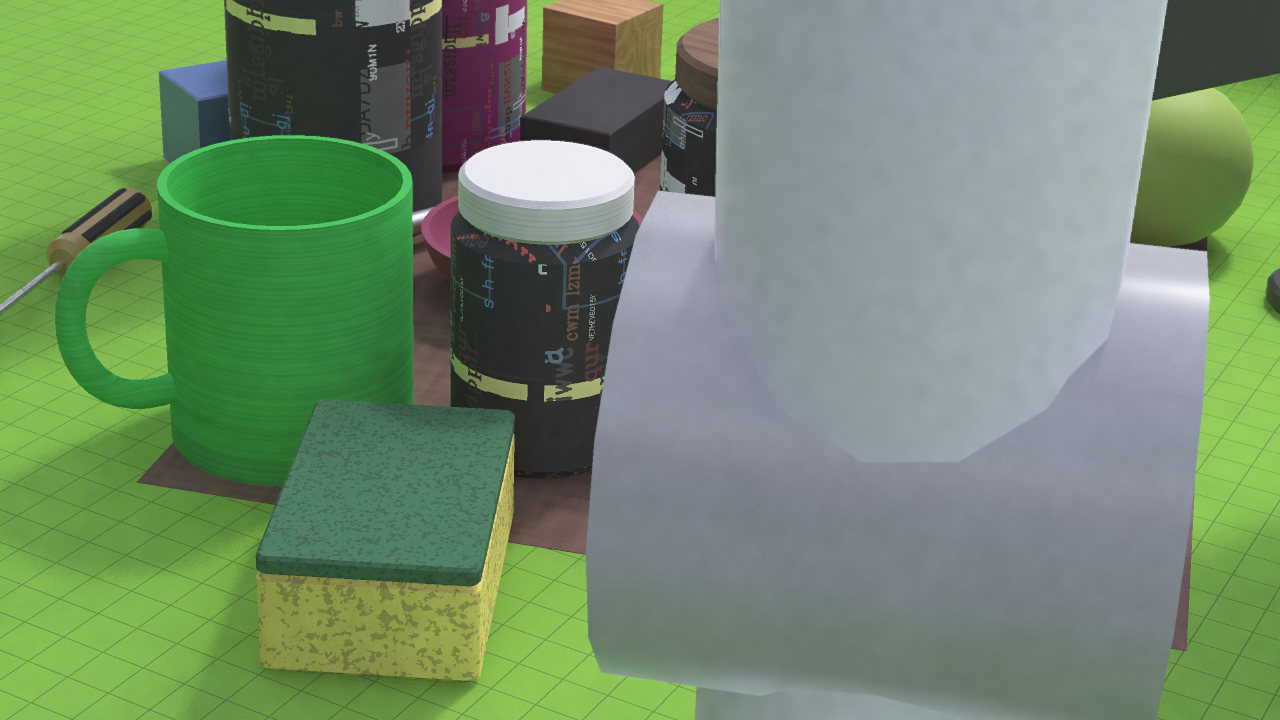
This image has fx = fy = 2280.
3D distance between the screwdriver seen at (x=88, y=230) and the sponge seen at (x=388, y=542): 30.3 cm.
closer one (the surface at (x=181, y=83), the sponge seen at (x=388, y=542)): The sponge seen at (x=388, y=542).
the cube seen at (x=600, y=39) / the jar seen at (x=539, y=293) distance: 37.7 cm.
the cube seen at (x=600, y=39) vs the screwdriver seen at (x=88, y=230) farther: The cube.
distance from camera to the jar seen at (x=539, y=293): 73.2 cm.
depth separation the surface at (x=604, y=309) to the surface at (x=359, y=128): 16.8 cm.
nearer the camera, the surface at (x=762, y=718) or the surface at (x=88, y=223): The surface at (x=762, y=718).
